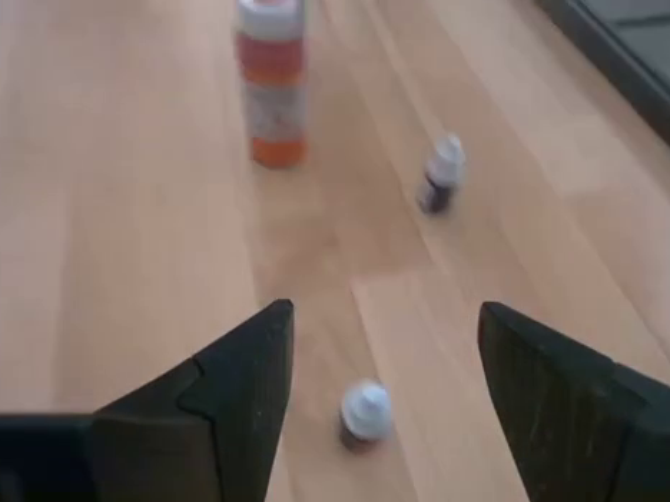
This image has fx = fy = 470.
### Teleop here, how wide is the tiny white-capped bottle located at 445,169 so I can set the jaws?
About 0.8 inches.

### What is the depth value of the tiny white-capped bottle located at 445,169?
About 9.6 inches.

